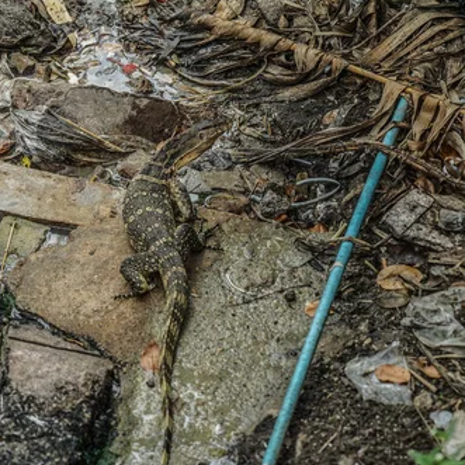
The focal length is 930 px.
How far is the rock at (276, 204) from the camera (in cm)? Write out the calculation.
Opposite edges: (258, 205), (289, 205)
Physical size: about 15.2 cm
Size in the image = 289 - 258 = 31 px
Depth = focal length * physical size / size in the image = 930 * 15.2 / 31 = 456.0 cm
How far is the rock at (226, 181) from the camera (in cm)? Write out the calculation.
Opposite edges: (202, 180), (243, 181)
Physical size: about 21.1 cm
Size in the image = sqrt((243 - 202)^2 + (181 - 180)^2) = 41 px
Depth = focal length * physical size / size in the image = 930 * 21.1 / 41 = 478.6 cm
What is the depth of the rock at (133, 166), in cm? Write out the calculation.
Opposite edges: (145, 150), (121, 176)
Physical size: about 18.2 cm
Size in the image = sqrt((145 - 121)^2 + (176 - 150)^2) = 35 px
Depth = focal length * physical size / size in the image = 930 * 18.2 / 35 = 483.6 cm
